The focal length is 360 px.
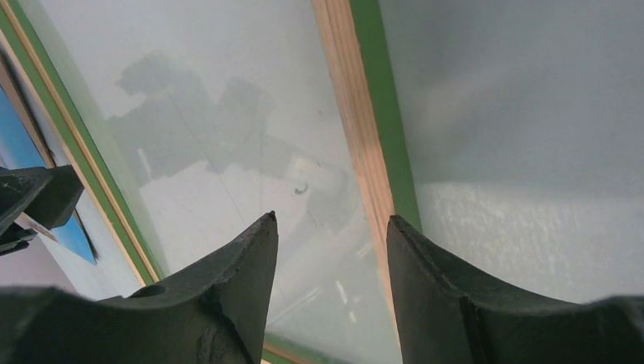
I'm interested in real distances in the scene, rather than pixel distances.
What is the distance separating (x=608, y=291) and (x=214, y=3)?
21.4 centimetres

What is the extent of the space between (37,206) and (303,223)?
1.018 ft

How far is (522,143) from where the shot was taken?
0.126m

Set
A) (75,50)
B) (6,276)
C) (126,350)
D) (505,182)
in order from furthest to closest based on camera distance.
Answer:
(6,276) → (75,50) → (505,182) → (126,350)

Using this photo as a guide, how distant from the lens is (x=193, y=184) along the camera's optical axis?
273 mm

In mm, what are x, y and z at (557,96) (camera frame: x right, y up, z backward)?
(76, 28, -113)

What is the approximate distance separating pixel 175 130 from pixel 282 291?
139 mm

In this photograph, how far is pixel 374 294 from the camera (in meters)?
0.211

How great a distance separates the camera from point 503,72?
119 mm

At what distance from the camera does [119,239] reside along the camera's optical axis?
38.5 centimetres

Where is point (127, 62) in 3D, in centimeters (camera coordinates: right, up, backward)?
(-13.3, 8.2, -25.0)

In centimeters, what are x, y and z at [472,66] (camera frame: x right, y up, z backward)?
(5.3, 4.0, -12.4)

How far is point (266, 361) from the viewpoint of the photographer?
314 millimetres

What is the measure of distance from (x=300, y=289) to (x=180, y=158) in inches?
5.05

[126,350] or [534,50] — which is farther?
[534,50]

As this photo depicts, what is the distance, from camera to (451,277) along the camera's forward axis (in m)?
0.083

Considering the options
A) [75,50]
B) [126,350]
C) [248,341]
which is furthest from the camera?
[75,50]

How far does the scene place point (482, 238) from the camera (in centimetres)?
15.2

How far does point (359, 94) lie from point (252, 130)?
8.3 centimetres

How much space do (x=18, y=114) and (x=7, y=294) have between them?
1.664 feet

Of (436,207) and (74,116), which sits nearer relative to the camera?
(436,207)

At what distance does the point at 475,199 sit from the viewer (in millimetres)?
146

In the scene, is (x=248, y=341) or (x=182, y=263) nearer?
(x=248, y=341)
